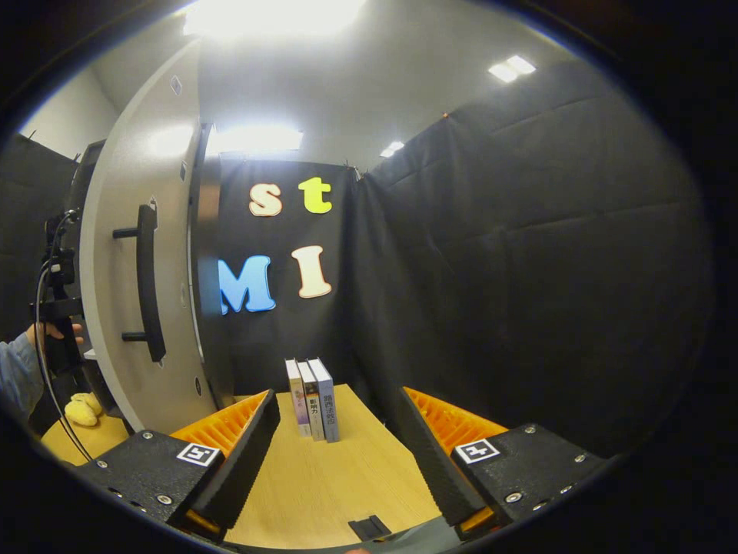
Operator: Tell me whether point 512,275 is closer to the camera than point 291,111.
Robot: Yes.
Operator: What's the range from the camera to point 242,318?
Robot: 39.3 inches.
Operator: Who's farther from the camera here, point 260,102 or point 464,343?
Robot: Point 260,102.
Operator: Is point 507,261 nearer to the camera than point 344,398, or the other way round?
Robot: Point 507,261.
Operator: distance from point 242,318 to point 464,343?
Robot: 36.6 inches.
